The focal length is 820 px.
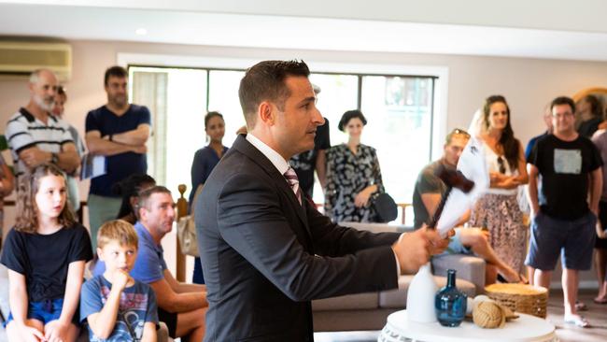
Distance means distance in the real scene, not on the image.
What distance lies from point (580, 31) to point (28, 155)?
3.65 metres

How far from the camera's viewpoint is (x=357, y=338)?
5.32 metres

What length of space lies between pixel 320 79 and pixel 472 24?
2.21 m

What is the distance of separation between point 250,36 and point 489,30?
70.2 inches

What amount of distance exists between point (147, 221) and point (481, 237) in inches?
92.1

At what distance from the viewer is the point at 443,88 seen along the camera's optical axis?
739 centimetres

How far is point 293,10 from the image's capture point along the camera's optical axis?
5062mm

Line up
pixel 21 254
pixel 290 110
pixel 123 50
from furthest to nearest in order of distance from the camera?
pixel 123 50 > pixel 21 254 > pixel 290 110

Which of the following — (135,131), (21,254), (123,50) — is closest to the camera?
(21,254)

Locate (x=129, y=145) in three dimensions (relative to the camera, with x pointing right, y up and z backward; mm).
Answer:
(-1080, 159, -5074)

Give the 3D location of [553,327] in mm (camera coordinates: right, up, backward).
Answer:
(1122, -703, -3678)

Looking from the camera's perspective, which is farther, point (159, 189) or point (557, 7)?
point (557, 7)

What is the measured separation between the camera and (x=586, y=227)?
18.0 feet

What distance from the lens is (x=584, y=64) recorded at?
7.56m

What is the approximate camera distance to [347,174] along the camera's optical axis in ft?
18.3

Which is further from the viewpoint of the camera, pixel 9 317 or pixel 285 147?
pixel 9 317

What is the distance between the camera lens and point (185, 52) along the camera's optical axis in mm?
6824

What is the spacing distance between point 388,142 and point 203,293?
4216 millimetres

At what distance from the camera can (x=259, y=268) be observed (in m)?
1.64

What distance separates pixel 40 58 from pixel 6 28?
44 cm

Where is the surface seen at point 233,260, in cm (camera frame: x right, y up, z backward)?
(-15, -19, -171)

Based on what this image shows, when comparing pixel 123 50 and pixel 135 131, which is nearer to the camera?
pixel 135 131

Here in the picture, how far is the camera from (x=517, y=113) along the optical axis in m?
7.51
